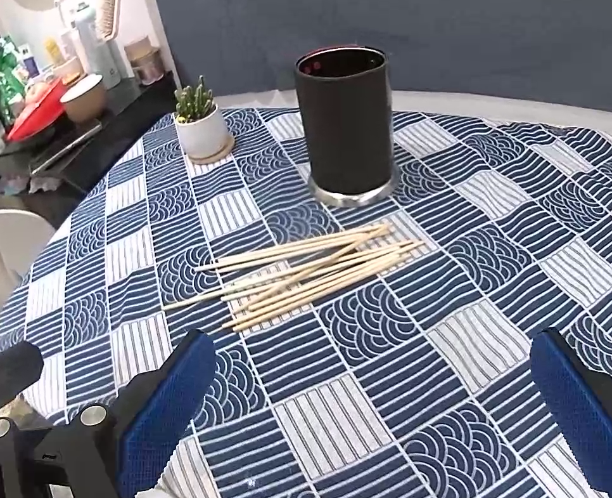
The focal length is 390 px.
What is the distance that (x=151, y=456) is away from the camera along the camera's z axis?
0.251 ft

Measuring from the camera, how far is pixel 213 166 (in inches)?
22.66

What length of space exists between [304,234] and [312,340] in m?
0.137

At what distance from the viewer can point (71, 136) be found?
0.622 meters

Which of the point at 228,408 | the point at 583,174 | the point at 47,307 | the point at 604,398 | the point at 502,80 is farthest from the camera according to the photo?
the point at 502,80

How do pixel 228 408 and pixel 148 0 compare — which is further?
pixel 148 0

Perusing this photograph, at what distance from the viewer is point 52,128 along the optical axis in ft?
2.139

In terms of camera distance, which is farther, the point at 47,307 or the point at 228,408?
the point at 47,307

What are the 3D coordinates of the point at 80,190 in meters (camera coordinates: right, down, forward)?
(-0.405, -0.095, 0.606)

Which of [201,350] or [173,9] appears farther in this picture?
[173,9]

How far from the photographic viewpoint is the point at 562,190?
411 millimetres

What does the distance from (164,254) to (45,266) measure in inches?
8.91

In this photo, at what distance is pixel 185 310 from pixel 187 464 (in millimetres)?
165

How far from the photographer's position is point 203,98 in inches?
21.27

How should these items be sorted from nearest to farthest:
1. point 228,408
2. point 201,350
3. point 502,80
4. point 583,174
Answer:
point 201,350 < point 228,408 < point 583,174 < point 502,80

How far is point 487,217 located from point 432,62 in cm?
32.3

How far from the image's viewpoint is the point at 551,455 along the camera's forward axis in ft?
0.747

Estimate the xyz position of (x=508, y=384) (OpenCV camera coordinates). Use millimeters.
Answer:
(163, 116, 278)

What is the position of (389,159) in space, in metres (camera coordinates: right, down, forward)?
(0.097, -0.105, 0.445)

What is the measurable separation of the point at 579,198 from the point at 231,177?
470mm

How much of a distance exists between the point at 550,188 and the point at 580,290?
6.55 inches

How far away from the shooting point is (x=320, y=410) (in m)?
0.301

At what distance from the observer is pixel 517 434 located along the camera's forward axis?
24.8 centimetres
